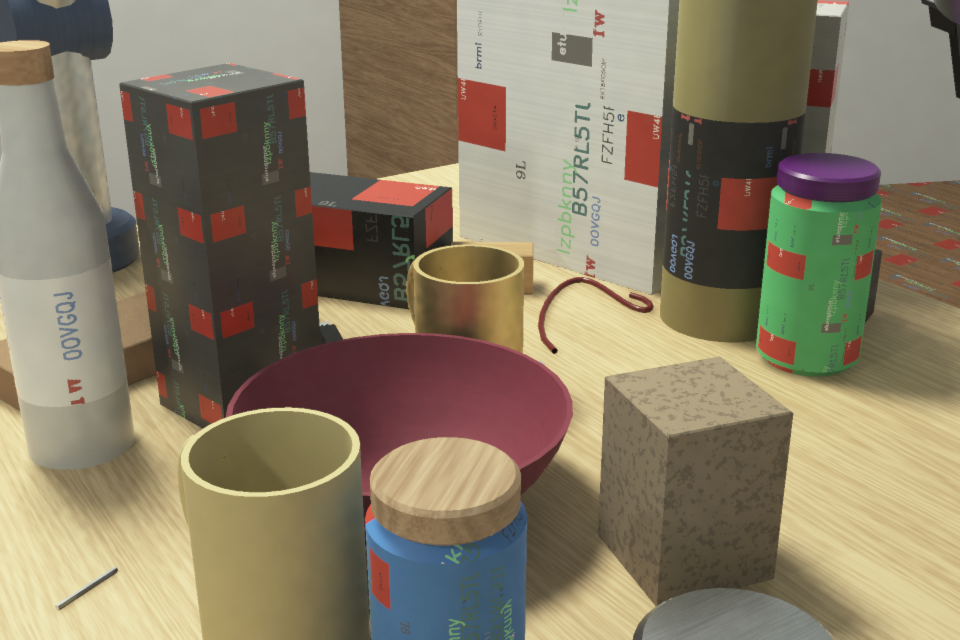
The camera depth at the jar located at [818, 263] is 72.7 centimeters.
In this image, the depth of the mug located at [277, 537] is roughly 45.3 centimeters.
The camera is separated from pixel [768, 323] by 76.6 centimeters.
A straight line from the mug located at [277, 537] to the jar located at [818, 263] would be 41.6 centimeters long.
